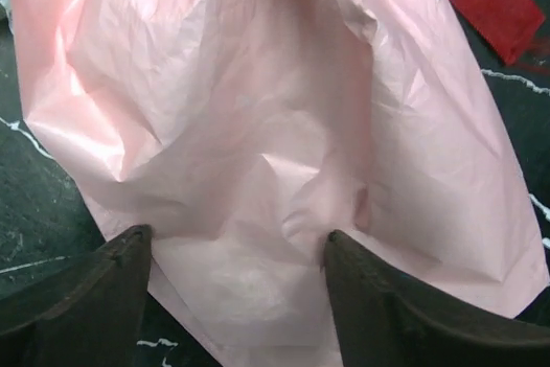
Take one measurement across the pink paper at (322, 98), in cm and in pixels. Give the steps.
Physical span ≈ 11.4 cm
Opposite edges: (81, 192), (467, 43)
Span in the image = √((467 − 81)² + (192 − 43)²) = 414 px
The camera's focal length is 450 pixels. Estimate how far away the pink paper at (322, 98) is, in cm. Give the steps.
Depth = focal length × physical span ÷ span in the image = 450 × 11.4 ÷ 414 = 12.4 cm
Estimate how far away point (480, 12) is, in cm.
17.2
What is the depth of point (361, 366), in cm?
10.8
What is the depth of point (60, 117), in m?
0.117
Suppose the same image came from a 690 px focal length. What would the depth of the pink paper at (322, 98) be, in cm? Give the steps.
Depth = focal length × physical span ÷ span in the image = 690 × 11.4 ÷ 414 = 19.0 cm
